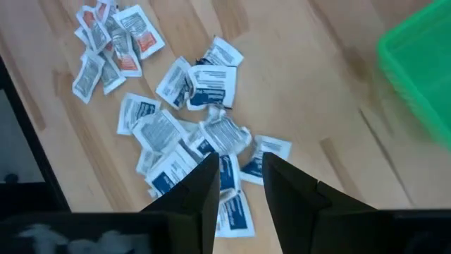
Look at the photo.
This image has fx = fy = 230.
What distance lies between the alcohol-pad packet at (234,223) and the tips of the gripper?
Around 16.1 centimeters, I'd say.

The white printed packet at (271,144): how far in front of the fingers, along the direction the hand points?
About 11.4 centimeters.

Is the gripper to the left of the white printed packet at (271,144) in the image? True or false?
true

